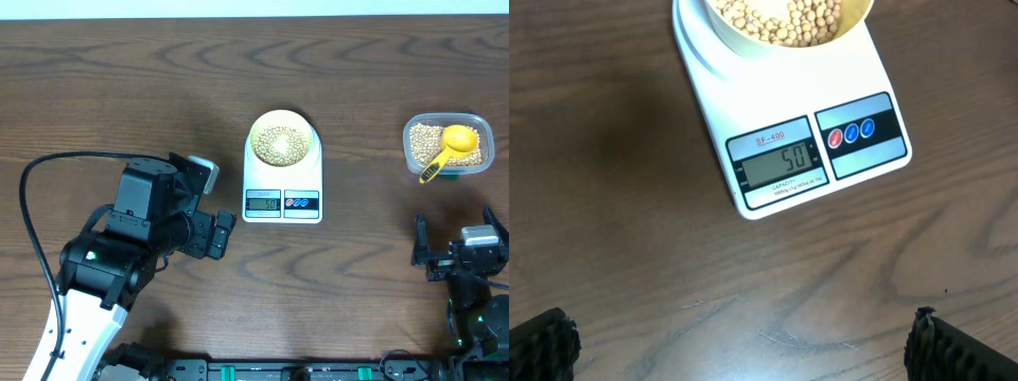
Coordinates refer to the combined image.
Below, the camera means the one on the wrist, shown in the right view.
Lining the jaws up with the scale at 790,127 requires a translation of 1.3 inches right and 0.1 inches up.
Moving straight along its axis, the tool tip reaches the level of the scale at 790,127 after 8.1 inches.
